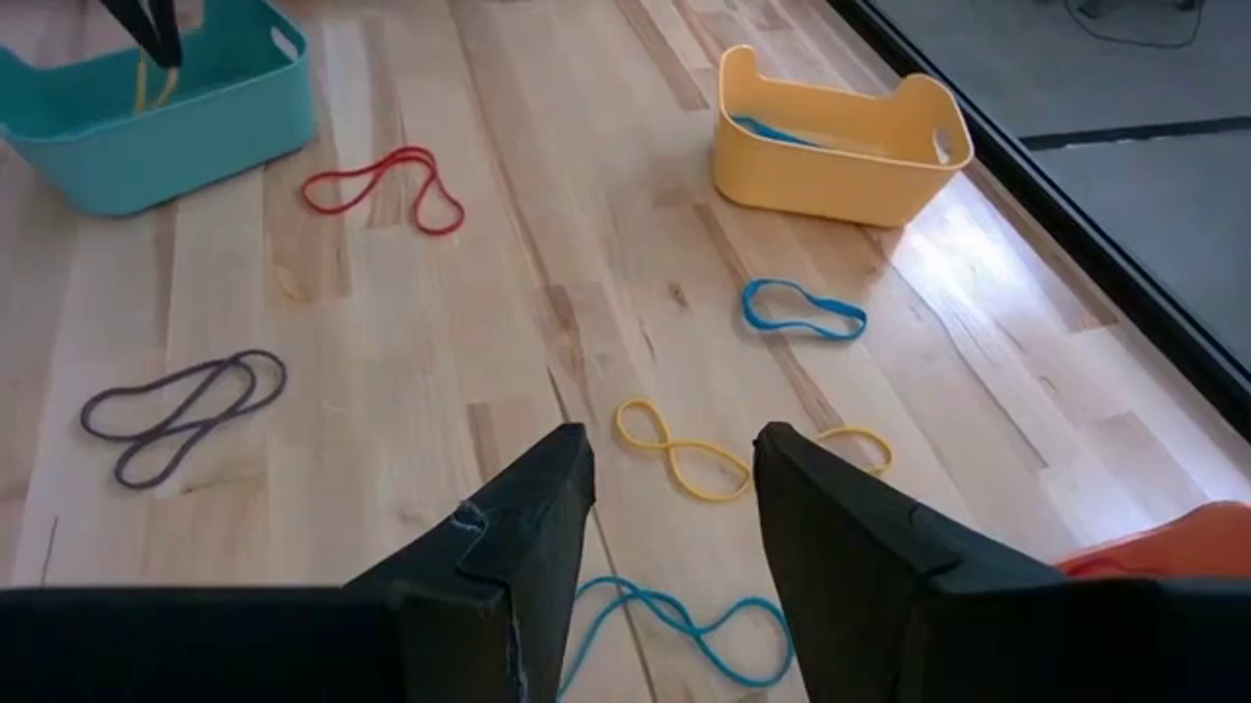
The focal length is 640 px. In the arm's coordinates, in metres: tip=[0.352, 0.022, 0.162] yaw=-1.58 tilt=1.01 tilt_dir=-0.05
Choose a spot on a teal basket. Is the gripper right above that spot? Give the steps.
Teal basket: pixel (124, 159)
Spot straight below the gripper: (615, 661)
Error right in the picture ≈ -0.259 m
Error up in the picture ≈ 0.218 m
Picture right, in the arm's axes = (cos(yaw), sin(yaw)) = (cos(-1.58), sin(-1.58)) = (-0.009, -1.000)
Picture up, in the arm's axes = (-sin(yaw), cos(yaw)) = (1.000, -0.009)
Move = error right × picture right + error up × picture up = -0.259 × (-0.009, -1.000) + 0.218 × (1.000, -0.009) = (0.220, 0.257) m
Target = tip + move = (0.352, 0.022) + (0.220, 0.257) = (0.572, 0.279) m
Distance to move = √(0.220² + 0.257²) = 0.338 m
Lined up (within 0.02 m)? 0.338 ≥ 0.02, so no
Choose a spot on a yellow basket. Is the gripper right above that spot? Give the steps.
Yellow basket: pixel (870, 196)
Spot straight below the gripper: (615, 661)
Error right in the picture ≈ 0.151 m
Error up in the picture ≈ 0.256 m
Picture right, in the arm's axes = (cos(yaw), sin(yaw)) = (cos(-1.58), sin(-1.58)) = (-0.009, -1.000)
Picture up, in the arm's axes = (-sin(yaw), cos(yaw)) = (1.000, -0.009)
Move = error right × picture right + error up × picture up = 0.151 × (-0.009, -1.000) + 0.256 × (1.000, -0.009) = (0.255, -0.153) m
Target = tip + move = (0.352, 0.022) + (0.255, -0.153) = (0.607, -0.131) m
Distance to move = √(0.255² + (-0.153)²) = 0.297 m
Lined up (within 0.02 m)? 0.297 ≥ 0.02, so no
